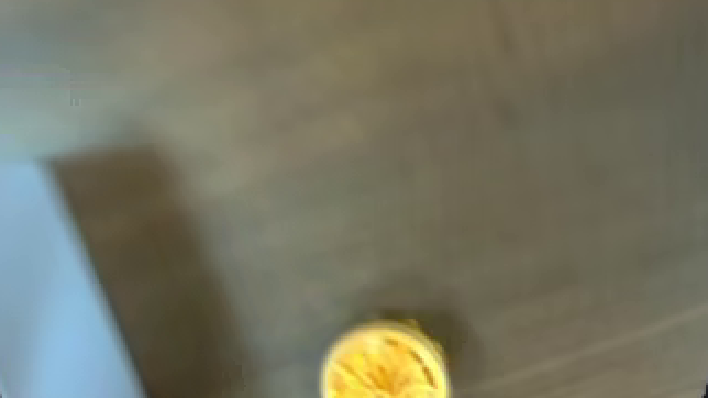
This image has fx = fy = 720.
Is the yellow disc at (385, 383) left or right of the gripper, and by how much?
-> 0.4 inches right
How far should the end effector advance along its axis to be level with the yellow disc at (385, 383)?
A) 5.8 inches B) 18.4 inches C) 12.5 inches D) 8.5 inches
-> A
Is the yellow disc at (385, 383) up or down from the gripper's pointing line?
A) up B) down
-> B
